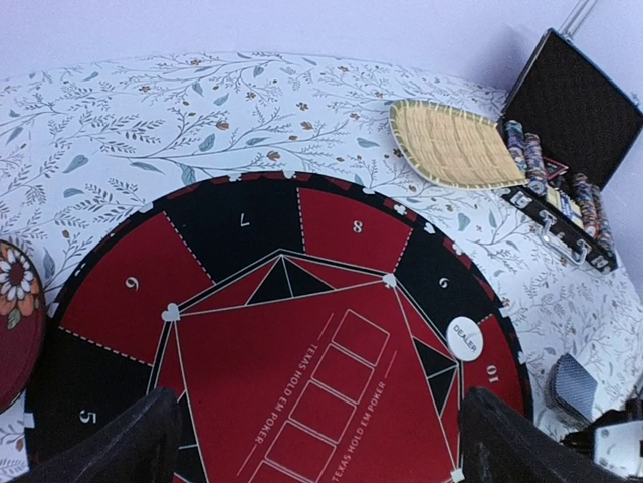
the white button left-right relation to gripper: right
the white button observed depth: 316 mm
